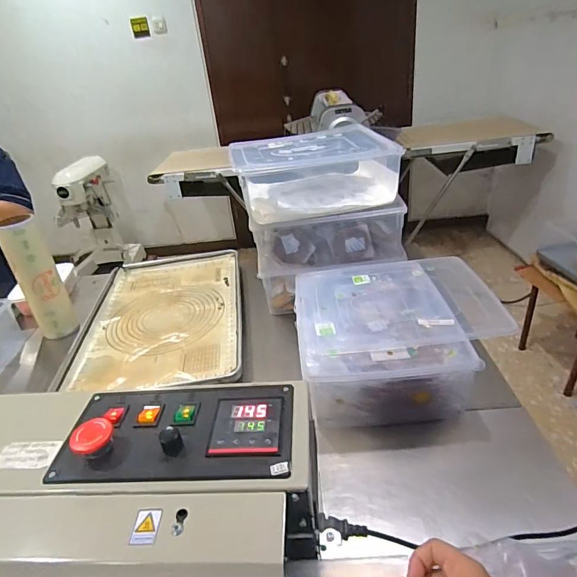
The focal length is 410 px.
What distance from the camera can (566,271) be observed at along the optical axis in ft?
5.065

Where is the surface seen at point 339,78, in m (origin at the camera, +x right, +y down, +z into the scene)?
(0.310, -1.276, 2.473)

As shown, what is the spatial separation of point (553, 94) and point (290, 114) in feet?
4.587

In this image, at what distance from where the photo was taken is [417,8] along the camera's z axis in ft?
7.344

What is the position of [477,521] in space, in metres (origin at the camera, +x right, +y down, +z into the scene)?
(0.256, 0.315, 0.577)

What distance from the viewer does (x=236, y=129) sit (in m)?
2.627

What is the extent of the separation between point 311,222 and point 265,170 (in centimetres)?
15.9

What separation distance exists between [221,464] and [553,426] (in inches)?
63.46

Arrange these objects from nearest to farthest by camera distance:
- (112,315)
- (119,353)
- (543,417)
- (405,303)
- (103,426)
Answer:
1. (103,426)
2. (405,303)
3. (119,353)
4. (112,315)
5. (543,417)

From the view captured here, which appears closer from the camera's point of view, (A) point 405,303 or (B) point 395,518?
(B) point 395,518

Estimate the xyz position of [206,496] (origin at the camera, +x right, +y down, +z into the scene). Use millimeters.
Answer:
(-71, 180, 361)

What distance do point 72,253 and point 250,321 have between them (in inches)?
82.30

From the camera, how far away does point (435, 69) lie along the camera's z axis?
7.785ft

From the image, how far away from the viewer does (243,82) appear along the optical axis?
8.206 ft

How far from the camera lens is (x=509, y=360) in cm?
186.8

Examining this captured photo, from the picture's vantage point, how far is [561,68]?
71.65 inches

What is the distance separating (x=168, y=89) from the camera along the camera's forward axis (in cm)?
253.7

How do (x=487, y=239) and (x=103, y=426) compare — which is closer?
(x=103, y=426)

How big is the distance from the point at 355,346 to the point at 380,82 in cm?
226.4

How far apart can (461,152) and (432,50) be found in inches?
30.49

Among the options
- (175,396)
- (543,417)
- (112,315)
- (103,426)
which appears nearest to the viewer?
(103,426)

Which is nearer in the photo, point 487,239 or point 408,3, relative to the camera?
point 408,3

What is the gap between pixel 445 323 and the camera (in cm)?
72.7
